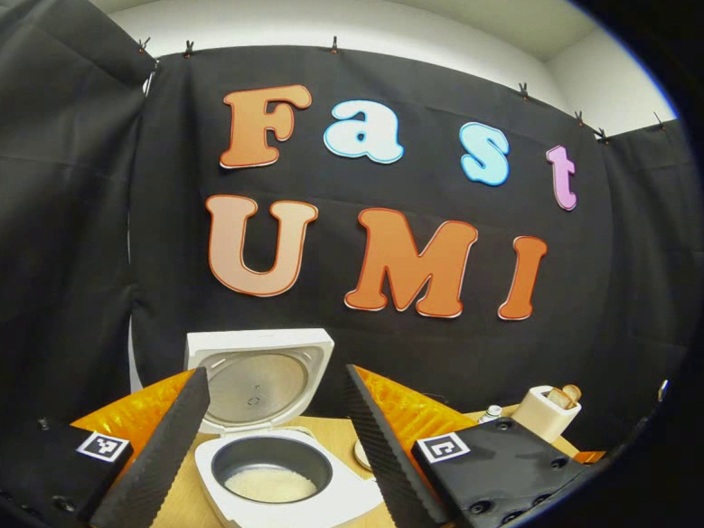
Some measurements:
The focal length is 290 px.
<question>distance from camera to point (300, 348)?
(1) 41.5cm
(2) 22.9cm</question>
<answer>1</answer>
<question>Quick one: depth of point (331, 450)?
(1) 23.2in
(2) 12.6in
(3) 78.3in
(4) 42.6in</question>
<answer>1</answer>
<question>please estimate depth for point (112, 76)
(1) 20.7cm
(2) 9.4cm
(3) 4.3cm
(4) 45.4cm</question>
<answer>4</answer>
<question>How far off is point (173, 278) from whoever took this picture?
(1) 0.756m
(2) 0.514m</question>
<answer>1</answer>
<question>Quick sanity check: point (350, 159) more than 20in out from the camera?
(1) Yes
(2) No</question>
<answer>1</answer>
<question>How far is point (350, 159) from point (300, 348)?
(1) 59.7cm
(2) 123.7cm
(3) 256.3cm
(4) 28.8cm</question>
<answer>1</answer>
